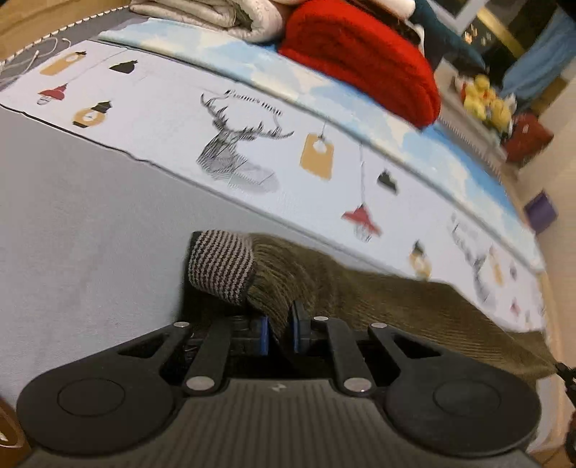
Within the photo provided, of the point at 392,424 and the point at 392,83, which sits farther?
the point at 392,83

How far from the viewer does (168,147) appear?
334 millimetres

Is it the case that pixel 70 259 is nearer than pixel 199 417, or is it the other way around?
pixel 199 417

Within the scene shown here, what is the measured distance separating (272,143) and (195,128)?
0.13m

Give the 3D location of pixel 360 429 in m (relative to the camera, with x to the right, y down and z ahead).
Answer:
(0.016, 0.039, 0.043)

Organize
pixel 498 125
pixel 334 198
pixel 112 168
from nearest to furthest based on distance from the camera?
pixel 112 168 → pixel 334 198 → pixel 498 125

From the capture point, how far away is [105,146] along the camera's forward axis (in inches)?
11.47

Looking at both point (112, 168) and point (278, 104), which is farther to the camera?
point (278, 104)

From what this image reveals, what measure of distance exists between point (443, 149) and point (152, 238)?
3.023 ft

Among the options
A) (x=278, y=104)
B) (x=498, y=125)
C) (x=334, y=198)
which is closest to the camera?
(x=334, y=198)

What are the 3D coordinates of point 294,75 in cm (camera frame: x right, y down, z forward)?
(3.5, -44.3, 62.2)

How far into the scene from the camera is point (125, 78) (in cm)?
37.6

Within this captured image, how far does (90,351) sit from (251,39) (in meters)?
0.79

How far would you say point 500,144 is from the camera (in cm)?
109.9

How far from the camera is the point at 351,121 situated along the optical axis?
583 millimetres

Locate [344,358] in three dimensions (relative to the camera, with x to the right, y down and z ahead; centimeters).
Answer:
(1.8, 3.4, 7.1)

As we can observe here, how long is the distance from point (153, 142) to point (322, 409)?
1.242ft

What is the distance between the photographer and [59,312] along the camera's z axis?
181 mm

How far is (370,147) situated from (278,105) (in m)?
0.23

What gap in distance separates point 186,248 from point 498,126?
1.73 metres

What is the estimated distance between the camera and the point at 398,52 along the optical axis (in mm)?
559

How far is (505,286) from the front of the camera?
56.2 centimetres

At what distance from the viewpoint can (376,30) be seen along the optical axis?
1.778 feet
